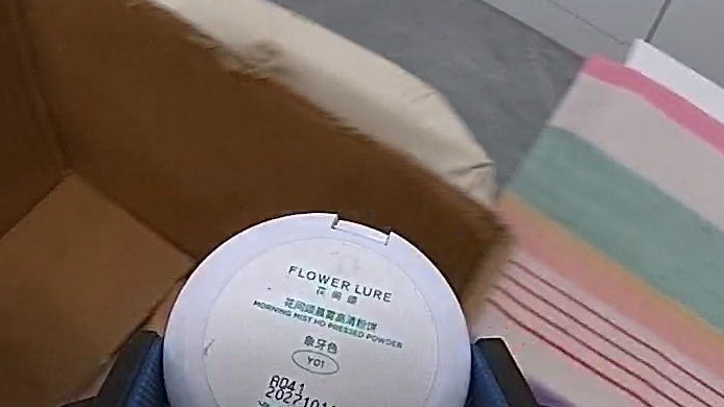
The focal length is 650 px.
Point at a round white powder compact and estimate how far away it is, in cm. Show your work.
Position in the image: (316, 346)
Endpoints: (164, 361), (469, 361)
Apparent size = 469 - 164 = 305 px
Physical size ≈ 5.4 cm
Distance from the camera = focal length × physical size / apparent size = 650 × 5.4 / 305 = 11.5 cm
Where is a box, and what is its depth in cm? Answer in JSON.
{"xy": [54, 144], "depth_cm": 44.0}
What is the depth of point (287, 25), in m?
0.42
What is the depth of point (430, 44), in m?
1.18
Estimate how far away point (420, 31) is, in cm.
119.8
